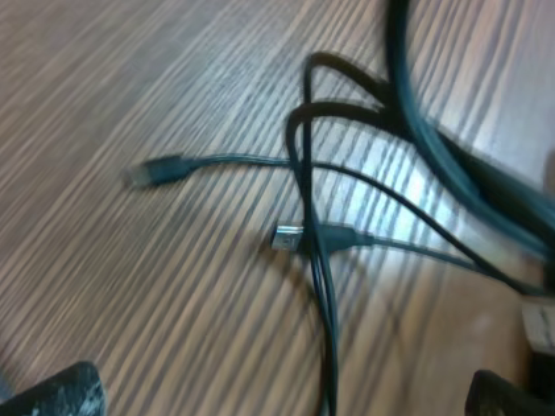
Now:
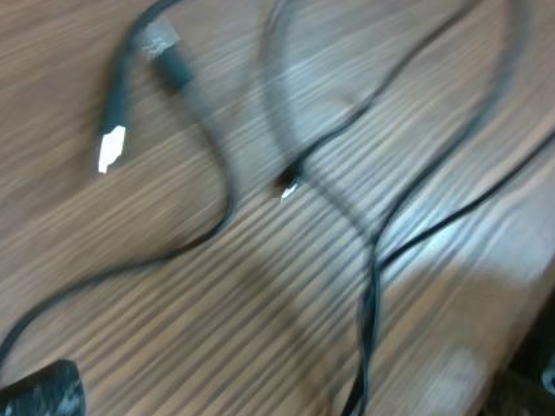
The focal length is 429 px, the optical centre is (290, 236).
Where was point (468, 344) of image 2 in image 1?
[467, 383]
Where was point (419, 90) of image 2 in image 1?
[285, 104]
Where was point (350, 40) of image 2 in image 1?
[155, 88]
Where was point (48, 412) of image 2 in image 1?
on the gripper
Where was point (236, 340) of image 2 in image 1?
out of view
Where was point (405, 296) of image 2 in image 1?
[364, 379]
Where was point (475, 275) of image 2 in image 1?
[446, 296]
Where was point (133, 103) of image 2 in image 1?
out of view
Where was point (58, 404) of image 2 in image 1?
on the gripper
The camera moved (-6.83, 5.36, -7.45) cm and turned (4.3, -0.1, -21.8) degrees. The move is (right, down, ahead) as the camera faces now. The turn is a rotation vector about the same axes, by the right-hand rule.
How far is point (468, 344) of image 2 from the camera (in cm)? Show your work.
Same point in image 1: (467, 383)
Lens distortion: small
Without the rotation = (467, 383) rotated by (-4.3, 0.1, 21.8) degrees = (398, 478)
Disparity in y = 478 − 344 = 134 px
Pixels from centre = 478 − 236 = 242 px
Depth = (focal length × move down − pixels from centre × move ahead) ÷ disparity = (429 × 5.36 − 242 × (-7.45)) ÷ 134 = (2299.44 − (-1802.9)) ÷ 134 = 4102.34 ÷ 134 = 30.6 cm
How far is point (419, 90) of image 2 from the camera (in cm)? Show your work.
Same point in image 1: (285, 104)
Lens distortion: small
Without the rotation = (285, 104) rotated by (-4.3, 0.1, 21.8) degrees = (328, 145)
Disparity in x = 328 − 419 = -91 px
Pixels from centre = 328 − 290 = 38 px
Depth = (focal length × move right − pixels from centre × move ahead) ÷ disparity = (429 × (-6.83) − 38 × (-7.45)) ÷ (-91) = (-2930.07 − (-283.1)) ÷ (-91) = -2646.97 ÷ (-91) = 29.1 cm
